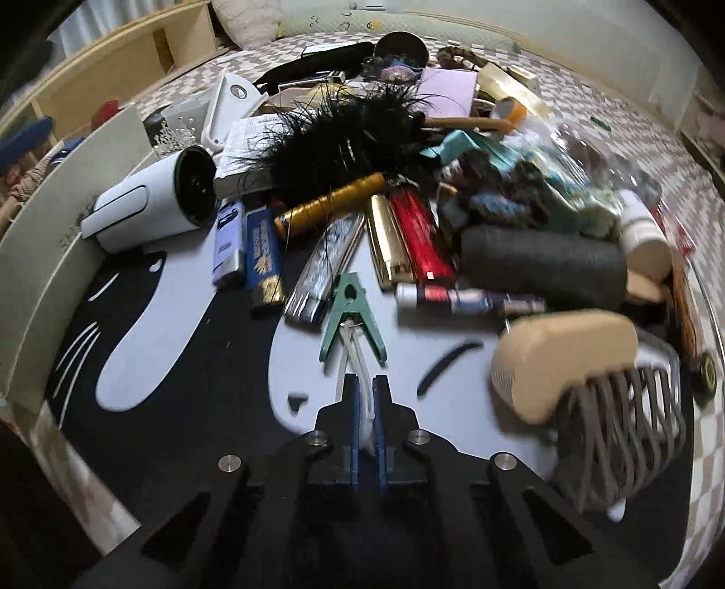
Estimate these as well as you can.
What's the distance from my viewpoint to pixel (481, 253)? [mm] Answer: Around 135 millimetres.
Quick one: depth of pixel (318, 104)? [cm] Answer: Around 27.5 centimetres.
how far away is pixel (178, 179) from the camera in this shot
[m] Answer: Around 0.148 metres.
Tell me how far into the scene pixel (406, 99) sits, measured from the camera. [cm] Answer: Around 18.0 centimetres.
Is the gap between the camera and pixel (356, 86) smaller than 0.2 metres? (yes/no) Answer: No.
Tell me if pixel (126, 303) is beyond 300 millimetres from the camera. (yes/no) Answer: No.
